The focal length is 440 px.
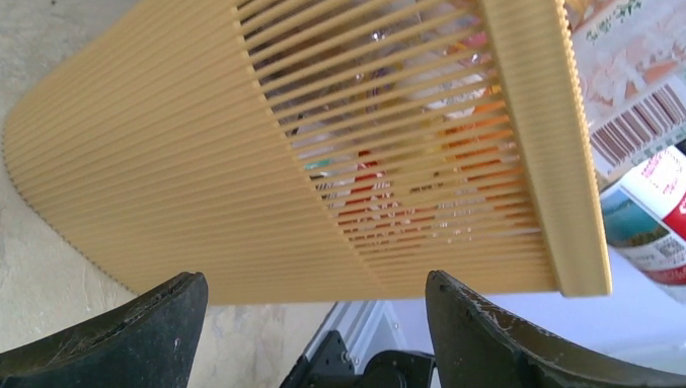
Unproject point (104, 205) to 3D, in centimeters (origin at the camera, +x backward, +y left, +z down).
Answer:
(-25.1, 13.9, 0.7)

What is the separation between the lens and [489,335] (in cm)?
8.9

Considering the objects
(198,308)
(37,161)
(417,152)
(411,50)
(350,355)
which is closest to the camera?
(198,308)

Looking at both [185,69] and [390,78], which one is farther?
[185,69]

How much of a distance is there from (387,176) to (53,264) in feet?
0.73

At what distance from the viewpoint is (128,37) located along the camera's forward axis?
20.9 centimetres

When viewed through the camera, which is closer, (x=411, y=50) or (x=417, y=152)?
(x=411, y=50)

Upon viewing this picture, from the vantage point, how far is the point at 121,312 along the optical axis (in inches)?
3.97

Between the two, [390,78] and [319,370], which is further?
[319,370]

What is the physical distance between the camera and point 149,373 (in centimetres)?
9.9

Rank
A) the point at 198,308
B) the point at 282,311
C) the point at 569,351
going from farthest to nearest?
the point at 282,311 → the point at 198,308 → the point at 569,351

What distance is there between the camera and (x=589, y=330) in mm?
686

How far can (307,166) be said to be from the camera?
204mm

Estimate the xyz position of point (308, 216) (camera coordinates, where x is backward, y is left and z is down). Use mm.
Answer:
(-222, 18, 11)

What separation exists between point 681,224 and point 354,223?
0.26m

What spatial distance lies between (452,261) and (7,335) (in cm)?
25.1

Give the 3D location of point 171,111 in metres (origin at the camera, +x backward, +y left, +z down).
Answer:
(-0.204, 0.080, -0.038)

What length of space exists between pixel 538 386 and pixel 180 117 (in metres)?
0.18

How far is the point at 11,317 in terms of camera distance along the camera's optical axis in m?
0.24

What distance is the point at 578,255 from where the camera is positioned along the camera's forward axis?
0.20 metres

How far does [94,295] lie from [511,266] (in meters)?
0.27

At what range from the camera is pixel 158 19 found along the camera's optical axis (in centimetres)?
19.9
